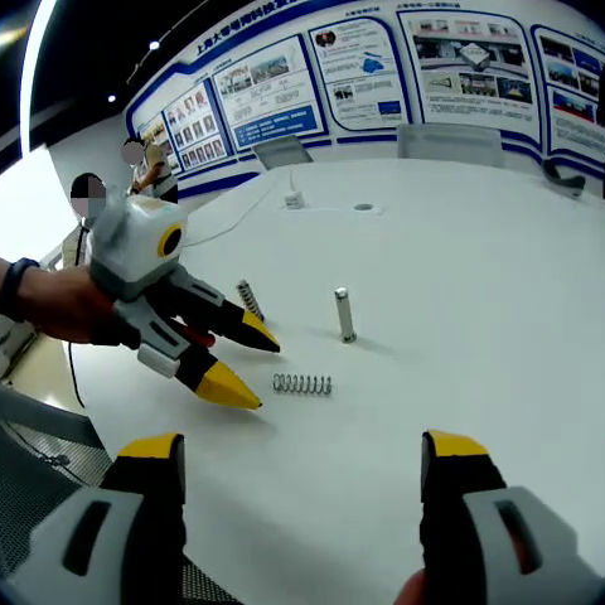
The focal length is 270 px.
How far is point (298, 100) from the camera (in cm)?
182.8
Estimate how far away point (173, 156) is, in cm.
303.7
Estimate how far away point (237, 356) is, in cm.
27.9
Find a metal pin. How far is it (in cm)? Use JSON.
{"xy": [342, 296], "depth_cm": 22.5}
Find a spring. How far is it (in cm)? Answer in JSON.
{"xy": [286, 383], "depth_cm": 23.2}
